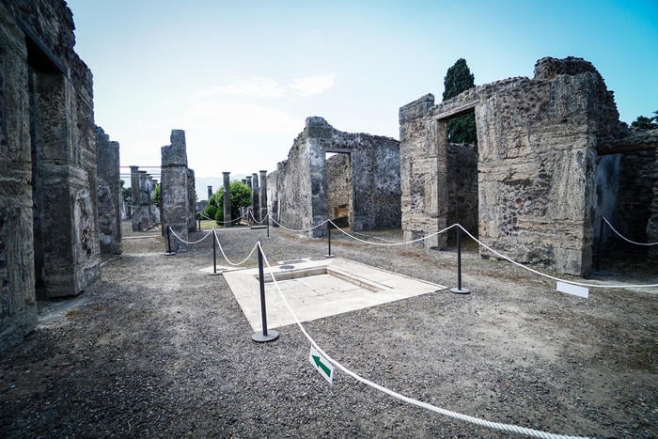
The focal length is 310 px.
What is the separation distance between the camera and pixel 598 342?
305 cm

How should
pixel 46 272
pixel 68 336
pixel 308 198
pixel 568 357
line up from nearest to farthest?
pixel 568 357
pixel 68 336
pixel 46 272
pixel 308 198

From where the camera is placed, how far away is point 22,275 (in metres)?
3.26

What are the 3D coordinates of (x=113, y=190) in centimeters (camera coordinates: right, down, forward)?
(-702, -95, 1013)

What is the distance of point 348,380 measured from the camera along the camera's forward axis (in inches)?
98.1

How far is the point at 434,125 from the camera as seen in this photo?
8297 millimetres

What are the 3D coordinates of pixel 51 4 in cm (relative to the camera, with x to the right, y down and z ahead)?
(-374, -290, 419)

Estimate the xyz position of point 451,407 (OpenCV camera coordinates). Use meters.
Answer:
(0.84, 1.29, 2.13)

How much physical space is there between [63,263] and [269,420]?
440 cm

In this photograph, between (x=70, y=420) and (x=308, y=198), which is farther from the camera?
(x=308, y=198)

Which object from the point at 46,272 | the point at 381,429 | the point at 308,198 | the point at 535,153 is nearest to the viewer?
the point at 381,429

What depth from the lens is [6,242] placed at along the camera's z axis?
3.07 m

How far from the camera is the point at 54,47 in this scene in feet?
14.1

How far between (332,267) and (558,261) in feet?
14.0

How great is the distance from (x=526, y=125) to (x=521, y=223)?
1958mm

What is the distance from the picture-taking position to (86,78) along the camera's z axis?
219 inches

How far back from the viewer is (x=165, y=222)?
9438mm

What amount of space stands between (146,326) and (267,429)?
2435mm

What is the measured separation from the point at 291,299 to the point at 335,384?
2568 millimetres

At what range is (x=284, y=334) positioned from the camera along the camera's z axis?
3.35 metres

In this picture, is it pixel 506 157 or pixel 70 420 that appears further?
pixel 506 157

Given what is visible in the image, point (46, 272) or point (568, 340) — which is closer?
point (568, 340)

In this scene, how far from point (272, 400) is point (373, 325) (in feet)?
5.14
